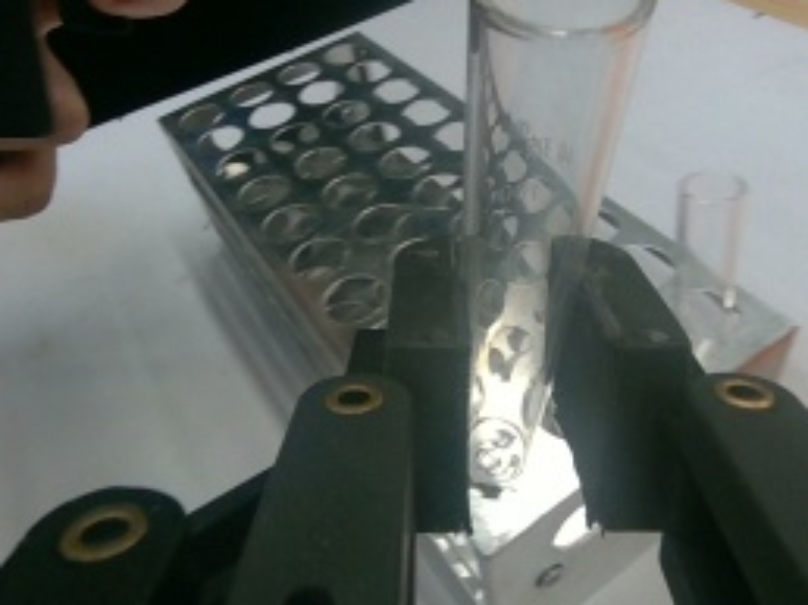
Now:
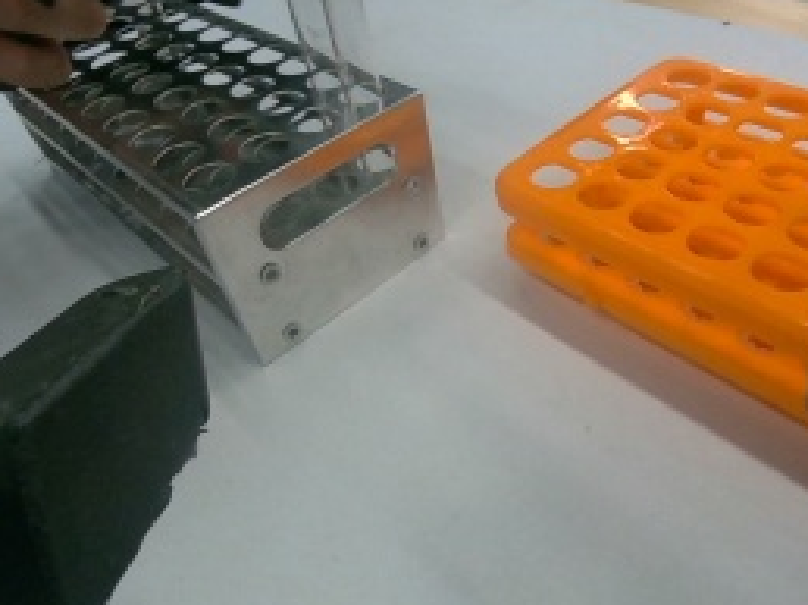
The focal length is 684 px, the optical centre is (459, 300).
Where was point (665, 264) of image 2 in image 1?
out of view
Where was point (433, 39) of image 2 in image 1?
[684, 107]
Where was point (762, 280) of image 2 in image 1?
out of view
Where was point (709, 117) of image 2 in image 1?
out of view
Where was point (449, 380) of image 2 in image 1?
out of view
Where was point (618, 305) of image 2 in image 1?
out of view
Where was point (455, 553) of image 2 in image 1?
out of view
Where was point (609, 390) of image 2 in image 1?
out of view
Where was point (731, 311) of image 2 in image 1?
out of view
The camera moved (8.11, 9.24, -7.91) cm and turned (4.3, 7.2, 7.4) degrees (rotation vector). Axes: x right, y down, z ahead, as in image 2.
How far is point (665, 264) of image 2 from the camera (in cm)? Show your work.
Same point in image 1: out of view, so can't triangulate
Estimated depth ≈ 21.6 cm
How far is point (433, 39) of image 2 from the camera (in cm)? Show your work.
Same point in image 1: (684, 107)
Lens distortion: small
Corrected for the turn = (684, 107) rotated by (-4.3, -7.2, -7.4) degrees = (567, 146)
Shift in x = 567 - 433 = 134 px
Pixels from centre = 567 - 459 = 108 px
Depth = (focal length × move right - pixels from centre × move ahead) / shift = (684 × 8.11 - 108 × (-7.91)) / 134 = (5547.24 - (-854.28)) / 134 = 6401.52 / 134 = 47.8 cm
